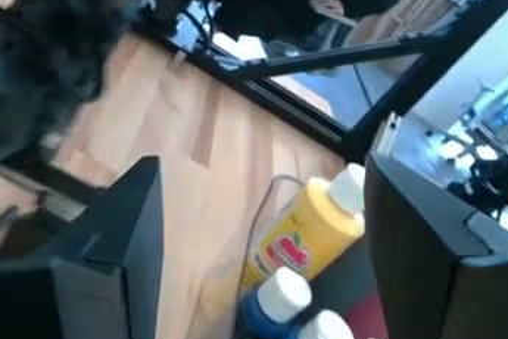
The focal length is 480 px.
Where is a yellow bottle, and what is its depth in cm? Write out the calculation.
Pixel: (318, 227)
Opposite edges: (283, 213), (338, 257)
Apparent size = √((338 - 283)² + (257 - 213)²) = 70 px
Real size ≈ 4.6 cm
Distance from the camera = focal length × real size / apparent size = 480 × 4.6 / 70 = 31.5 cm
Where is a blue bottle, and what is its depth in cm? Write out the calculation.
Pixel: (276, 302)
Opposite edges: (242, 301), (287, 332)
Apparent size = √((287 - 242)² + (332 - 301)²) = 55 px
Real size ≈ 3.3 cm
Distance from the camera = focal length × real size / apparent size = 480 × 3.3 / 55 = 28.8 cm
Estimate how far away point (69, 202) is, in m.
0.232
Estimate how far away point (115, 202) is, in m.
0.085
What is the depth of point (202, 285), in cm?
40.1
